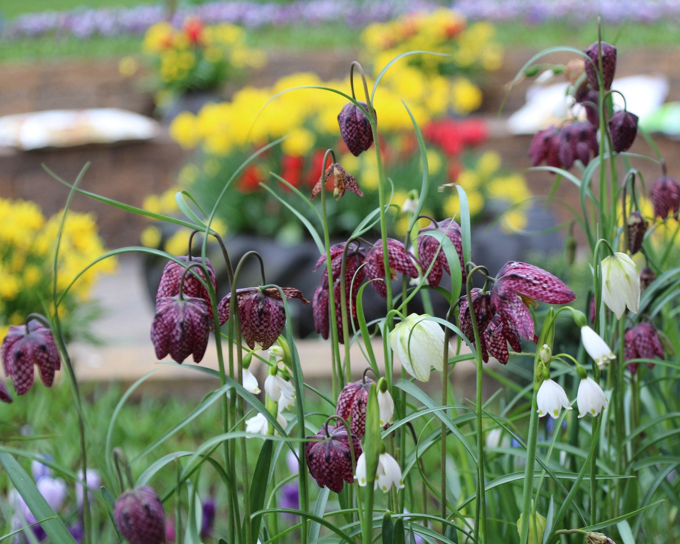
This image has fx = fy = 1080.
- What's your best estimate of how long the checkered purple fritillary flower located at (259, 313) is (mm)? Answer in a sentence.
- It comes to about 50mm.
